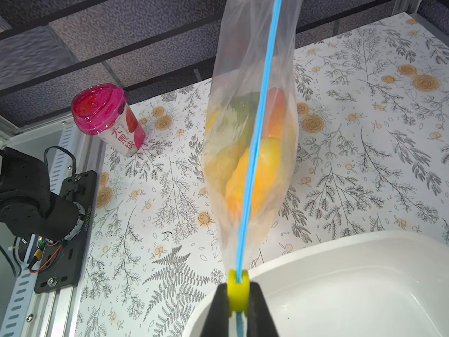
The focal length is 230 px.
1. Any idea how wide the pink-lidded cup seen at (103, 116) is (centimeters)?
Approx. 8.1 centimeters
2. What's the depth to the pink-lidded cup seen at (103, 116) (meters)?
Approx. 0.374 meters
